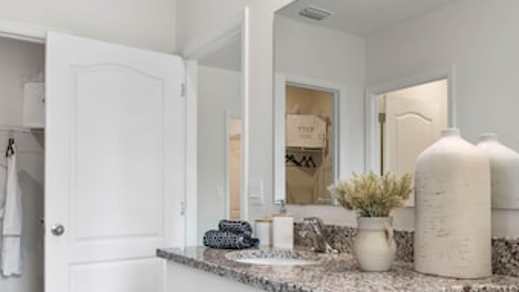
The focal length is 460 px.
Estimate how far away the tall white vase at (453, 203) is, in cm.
118.8
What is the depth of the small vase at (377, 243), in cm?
129.5
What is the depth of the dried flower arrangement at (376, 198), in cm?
135.0
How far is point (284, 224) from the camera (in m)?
1.86
